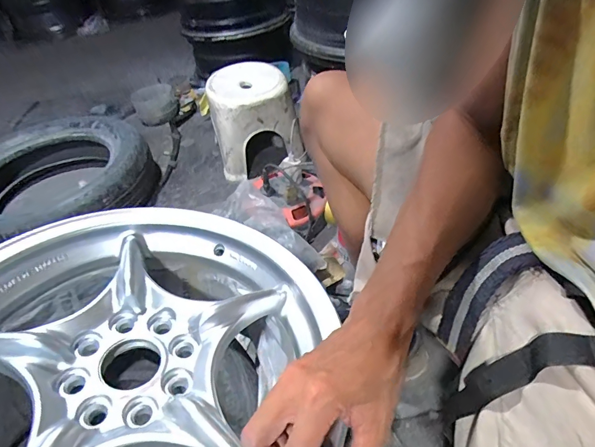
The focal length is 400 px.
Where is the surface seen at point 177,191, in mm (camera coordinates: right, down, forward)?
(-345, -91, 1136)

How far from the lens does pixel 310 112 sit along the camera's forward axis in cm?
54.2

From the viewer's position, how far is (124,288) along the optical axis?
42.4cm

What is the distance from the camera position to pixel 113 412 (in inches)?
13.56

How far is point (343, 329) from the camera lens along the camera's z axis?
1.088 feet

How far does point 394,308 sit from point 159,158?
1084 millimetres

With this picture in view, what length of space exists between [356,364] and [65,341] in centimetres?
28.7

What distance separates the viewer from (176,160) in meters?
1.210

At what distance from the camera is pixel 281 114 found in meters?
1.084

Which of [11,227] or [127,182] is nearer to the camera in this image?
[11,227]

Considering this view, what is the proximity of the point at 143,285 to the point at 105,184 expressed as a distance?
0.616 m

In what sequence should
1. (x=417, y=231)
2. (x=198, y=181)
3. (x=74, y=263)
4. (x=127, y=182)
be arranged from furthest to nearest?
(x=198, y=181) > (x=127, y=182) > (x=74, y=263) > (x=417, y=231)

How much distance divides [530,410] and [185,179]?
104.0 centimetres

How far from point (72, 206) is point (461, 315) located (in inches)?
33.07

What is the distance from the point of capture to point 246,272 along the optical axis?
1.682 feet

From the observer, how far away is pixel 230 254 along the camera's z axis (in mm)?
517

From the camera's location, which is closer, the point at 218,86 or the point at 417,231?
the point at 417,231

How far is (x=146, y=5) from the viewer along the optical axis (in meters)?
2.142

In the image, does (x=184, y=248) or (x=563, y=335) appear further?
(x=184, y=248)

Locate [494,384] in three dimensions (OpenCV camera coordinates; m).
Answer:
(0.157, 0.127, 0.314)

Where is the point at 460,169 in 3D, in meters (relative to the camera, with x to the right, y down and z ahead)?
(0.150, -0.049, 0.364)

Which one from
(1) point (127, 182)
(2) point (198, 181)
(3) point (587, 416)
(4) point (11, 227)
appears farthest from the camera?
(2) point (198, 181)

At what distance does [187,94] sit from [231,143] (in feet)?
1.938
